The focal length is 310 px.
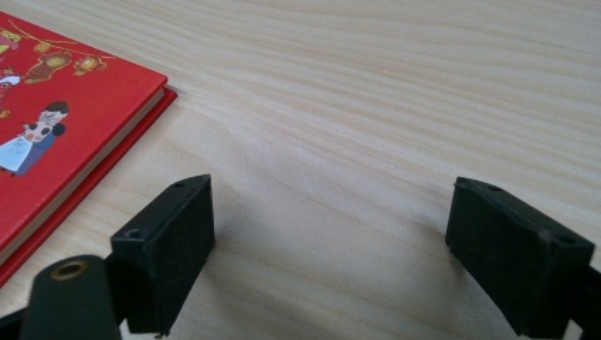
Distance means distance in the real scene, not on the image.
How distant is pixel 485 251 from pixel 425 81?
0.088 meters

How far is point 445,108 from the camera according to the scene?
0.130m

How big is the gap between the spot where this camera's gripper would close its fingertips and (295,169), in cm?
1.3

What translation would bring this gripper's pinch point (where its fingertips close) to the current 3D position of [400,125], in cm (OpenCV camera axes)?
(3.2, -2.5, 1.3)

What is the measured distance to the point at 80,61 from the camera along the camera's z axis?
127 mm

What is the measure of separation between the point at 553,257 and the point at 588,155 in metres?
0.091

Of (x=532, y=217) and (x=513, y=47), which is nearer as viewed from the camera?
(x=532, y=217)

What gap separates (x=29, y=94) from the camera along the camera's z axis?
11.8 cm

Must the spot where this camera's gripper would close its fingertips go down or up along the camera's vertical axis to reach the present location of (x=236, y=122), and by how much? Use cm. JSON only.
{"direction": "up", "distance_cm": 2.6}

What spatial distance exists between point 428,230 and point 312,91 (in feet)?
0.240

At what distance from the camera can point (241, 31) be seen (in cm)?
15.4

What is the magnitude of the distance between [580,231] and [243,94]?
5.29 inches

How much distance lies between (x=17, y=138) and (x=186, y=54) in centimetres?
7.4

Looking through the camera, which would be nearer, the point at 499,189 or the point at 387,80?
the point at 499,189

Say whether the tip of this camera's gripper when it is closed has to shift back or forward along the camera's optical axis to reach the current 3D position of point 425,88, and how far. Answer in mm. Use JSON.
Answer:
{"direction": "forward", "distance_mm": 23}

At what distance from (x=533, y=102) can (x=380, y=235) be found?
94 mm

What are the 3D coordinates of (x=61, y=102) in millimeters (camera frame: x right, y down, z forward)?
(-91, -26, 116)

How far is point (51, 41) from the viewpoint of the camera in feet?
0.436

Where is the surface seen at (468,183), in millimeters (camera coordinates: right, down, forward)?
(45, 4, 82)

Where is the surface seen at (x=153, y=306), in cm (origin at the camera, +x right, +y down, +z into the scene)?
(-2.8, 2.7, 6.0)

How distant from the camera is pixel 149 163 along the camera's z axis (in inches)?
4.59

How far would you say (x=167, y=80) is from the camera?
138 mm

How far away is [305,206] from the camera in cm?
10.8

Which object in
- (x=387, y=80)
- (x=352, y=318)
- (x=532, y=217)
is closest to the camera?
(x=532, y=217)

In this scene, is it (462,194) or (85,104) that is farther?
(85,104)

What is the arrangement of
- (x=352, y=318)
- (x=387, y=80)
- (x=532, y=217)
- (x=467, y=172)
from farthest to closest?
(x=387, y=80)
(x=467, y=172)
(x=352, y=318)
(x=532, y=217)

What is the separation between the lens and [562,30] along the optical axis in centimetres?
15.5
